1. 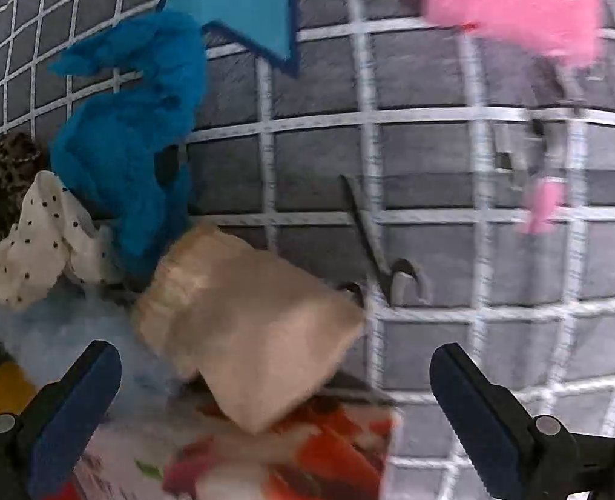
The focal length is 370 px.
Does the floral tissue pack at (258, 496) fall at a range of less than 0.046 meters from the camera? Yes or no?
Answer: No.
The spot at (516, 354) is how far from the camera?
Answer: 0.135 meters.
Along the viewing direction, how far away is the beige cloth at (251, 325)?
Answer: 0.113 meters.
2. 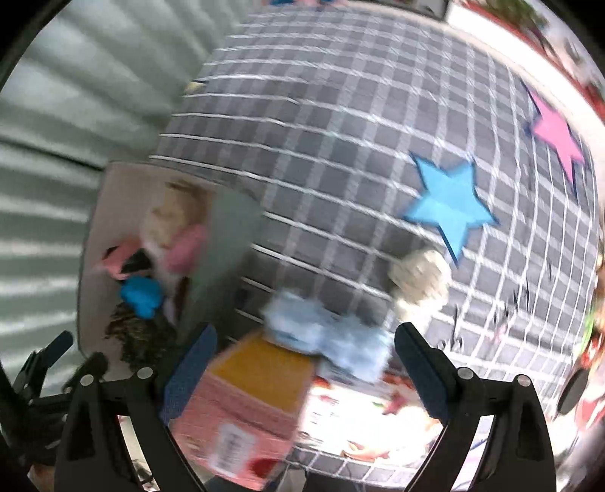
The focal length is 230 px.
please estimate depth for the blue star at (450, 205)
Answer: 0.220 meters.
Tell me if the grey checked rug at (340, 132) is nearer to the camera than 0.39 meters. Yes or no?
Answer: Yes.
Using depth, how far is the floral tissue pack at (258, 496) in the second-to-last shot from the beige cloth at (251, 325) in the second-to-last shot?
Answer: 0.061 meters.
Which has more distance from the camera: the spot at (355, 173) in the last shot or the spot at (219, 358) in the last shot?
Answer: The spot at (355, 173) in the last shot.
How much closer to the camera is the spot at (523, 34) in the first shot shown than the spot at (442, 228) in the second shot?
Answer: 0.123 meters.
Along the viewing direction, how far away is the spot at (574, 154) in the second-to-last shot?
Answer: 0.114 meters.
